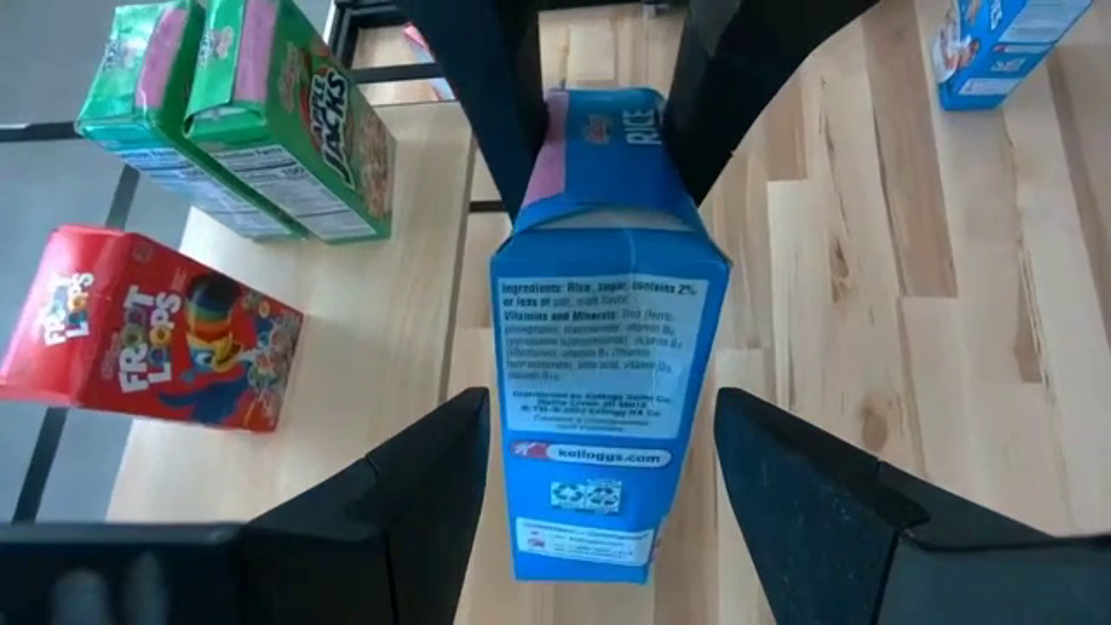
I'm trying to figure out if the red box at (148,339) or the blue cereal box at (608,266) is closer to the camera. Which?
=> The blue cereal box.
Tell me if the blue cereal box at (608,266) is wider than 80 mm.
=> No.
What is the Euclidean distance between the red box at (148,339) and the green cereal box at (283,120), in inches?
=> 4.4 in.
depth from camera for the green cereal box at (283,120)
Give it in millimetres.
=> 248 mm.
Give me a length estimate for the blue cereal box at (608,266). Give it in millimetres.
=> 133 mm.
